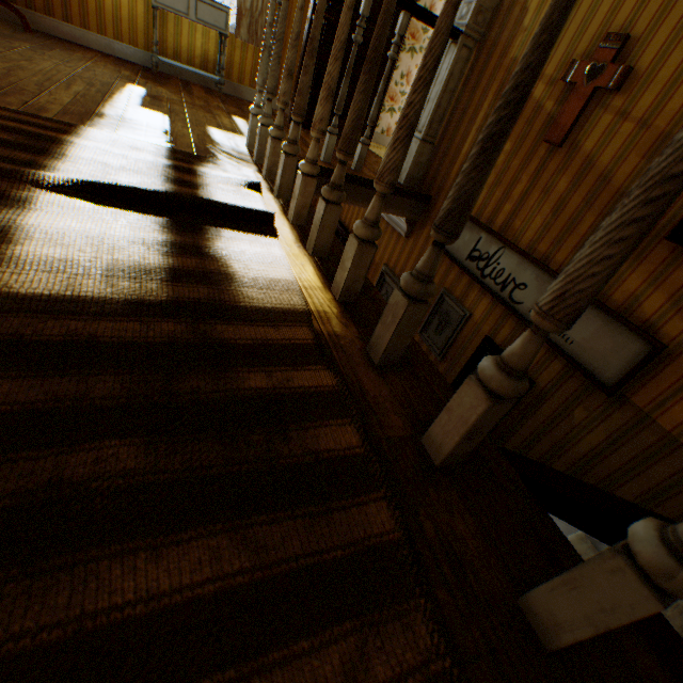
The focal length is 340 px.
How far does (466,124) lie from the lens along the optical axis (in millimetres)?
3195

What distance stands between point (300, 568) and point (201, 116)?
364 centimetres

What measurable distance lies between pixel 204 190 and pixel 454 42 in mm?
2863

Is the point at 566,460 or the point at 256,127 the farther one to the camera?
the point at 256,127

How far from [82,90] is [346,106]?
3135mm

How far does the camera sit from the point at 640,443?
202 cm

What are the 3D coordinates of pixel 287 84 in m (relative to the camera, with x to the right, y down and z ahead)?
(-0.30, -1.43, 1.90)

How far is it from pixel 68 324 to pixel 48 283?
17cm

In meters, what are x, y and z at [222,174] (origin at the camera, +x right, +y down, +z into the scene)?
(-0.64, -0.90, 1.83)

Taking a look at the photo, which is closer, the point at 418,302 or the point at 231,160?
the point at 418,302

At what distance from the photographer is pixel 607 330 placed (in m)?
2.14

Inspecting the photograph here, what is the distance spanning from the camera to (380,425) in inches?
33.1

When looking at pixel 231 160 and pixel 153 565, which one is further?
pixel 231 160

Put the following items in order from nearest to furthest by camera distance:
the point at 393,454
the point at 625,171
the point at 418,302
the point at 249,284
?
1. the point at 393,454
2. the point at 418,302
3. the point at 249,284
4. the point at 625,171

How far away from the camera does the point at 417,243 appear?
3.79 meters

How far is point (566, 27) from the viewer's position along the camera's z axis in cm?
241

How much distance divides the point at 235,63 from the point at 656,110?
487cm

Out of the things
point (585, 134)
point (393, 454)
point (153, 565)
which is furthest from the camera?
point (585, 134)

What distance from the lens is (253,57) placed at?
15.3 feet

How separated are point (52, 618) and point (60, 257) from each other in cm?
86

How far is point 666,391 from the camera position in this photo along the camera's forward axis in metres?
1.92

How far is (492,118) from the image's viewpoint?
69 centimetres

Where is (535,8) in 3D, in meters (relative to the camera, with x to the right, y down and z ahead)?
(1.48, -2.56, 2.62)
